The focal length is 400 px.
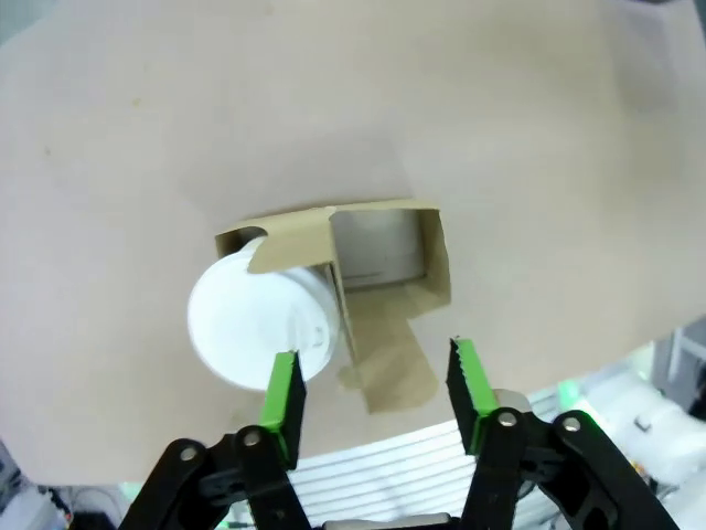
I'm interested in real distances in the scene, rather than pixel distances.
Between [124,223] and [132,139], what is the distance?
0.088 m

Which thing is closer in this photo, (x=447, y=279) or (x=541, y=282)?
(x=447, y=279)

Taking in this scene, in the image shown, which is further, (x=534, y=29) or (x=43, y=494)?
(x=43, y=494)

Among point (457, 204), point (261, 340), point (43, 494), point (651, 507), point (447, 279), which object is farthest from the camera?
point (43, 494)

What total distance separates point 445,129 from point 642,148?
276mm

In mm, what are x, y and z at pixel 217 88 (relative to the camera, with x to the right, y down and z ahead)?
(-133, -179, 351)

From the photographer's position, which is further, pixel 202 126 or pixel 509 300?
pixel 509 300

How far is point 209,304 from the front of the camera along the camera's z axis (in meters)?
0.219

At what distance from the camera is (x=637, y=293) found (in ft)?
1.457

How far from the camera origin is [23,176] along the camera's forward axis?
345 mm

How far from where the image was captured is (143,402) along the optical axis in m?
0.419

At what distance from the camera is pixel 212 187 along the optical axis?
37.3cm

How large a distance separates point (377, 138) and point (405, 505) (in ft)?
2.121

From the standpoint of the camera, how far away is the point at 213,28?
334 mm

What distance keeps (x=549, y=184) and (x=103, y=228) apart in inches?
19.25

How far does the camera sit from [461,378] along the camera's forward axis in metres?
0.128

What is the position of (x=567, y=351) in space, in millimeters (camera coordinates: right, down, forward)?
(273, 103, 453)

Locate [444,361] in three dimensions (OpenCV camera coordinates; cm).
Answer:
(10.3, 10.3, 43.8)

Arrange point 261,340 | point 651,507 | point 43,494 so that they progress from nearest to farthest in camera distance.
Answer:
1. point 651,507
2. point 261,340
3. point 43,494

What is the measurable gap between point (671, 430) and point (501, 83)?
578mm

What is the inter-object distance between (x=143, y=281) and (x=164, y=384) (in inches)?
4.90

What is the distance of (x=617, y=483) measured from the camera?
2.82 inches

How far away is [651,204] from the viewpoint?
416 millimetres
